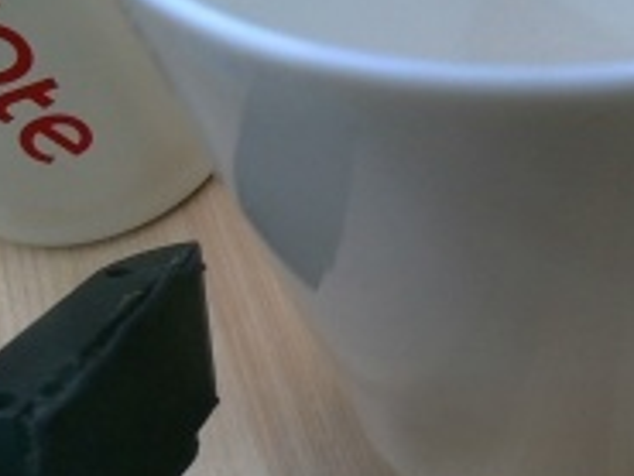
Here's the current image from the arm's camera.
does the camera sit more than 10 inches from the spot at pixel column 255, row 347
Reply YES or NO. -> NO
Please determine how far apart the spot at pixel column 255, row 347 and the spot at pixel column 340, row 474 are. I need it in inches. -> 1.2 inches
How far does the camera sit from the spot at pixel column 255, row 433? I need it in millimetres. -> 139 millimetres
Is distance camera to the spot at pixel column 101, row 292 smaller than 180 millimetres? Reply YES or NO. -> YES
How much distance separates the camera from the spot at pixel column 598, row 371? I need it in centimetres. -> 7.2 centimetres
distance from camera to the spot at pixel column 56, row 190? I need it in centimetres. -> 15.5 centimetres
